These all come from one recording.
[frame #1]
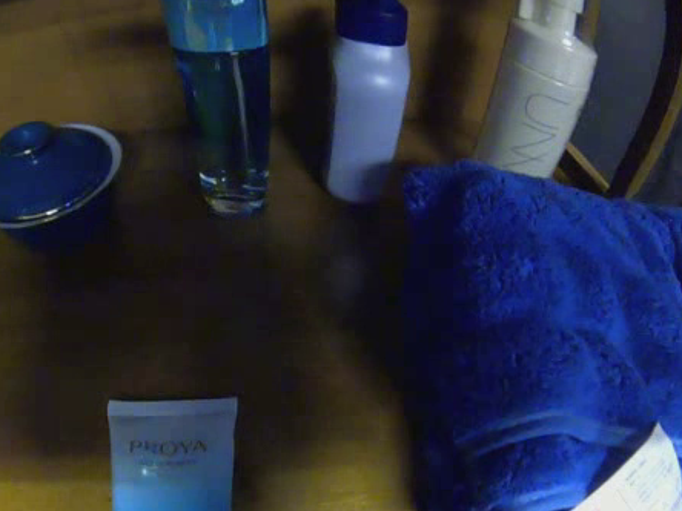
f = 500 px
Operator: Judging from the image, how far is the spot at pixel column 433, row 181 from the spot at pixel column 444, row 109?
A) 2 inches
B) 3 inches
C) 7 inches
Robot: C) 7 inches
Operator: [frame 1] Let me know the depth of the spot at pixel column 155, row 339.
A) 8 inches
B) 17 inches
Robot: A) 8 inches
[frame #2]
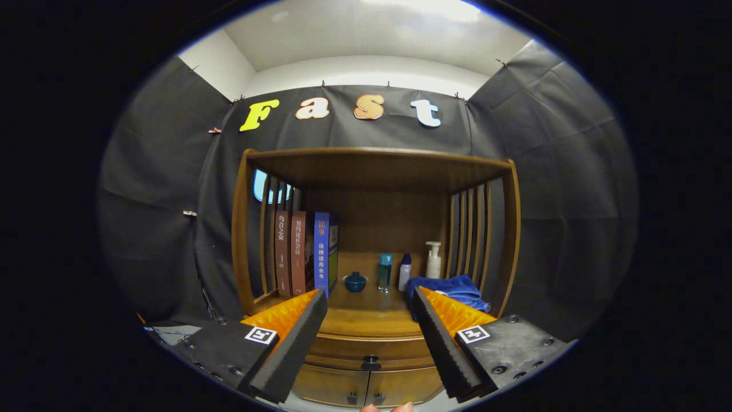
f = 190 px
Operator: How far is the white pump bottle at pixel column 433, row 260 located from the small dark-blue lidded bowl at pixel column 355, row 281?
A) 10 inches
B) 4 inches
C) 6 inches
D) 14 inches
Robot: A) 10 inches
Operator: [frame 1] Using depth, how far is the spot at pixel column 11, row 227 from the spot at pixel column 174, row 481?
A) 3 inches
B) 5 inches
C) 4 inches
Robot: B) 5 inches
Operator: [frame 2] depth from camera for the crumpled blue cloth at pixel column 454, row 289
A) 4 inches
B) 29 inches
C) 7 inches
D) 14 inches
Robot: D) 14 inches
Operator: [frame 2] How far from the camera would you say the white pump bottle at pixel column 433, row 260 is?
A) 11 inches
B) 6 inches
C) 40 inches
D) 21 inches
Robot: D) 21 inches
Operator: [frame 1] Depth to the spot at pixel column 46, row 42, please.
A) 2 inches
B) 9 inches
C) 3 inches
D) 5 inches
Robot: B) 9 inches
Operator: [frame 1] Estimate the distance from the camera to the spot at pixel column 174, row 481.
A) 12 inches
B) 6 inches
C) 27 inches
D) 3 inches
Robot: B) 6 inches
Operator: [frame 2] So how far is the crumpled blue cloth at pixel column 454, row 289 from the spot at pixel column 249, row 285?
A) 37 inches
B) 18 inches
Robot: B) 18 inches
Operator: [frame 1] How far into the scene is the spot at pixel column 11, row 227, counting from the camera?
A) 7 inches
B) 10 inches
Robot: A) 7 inches
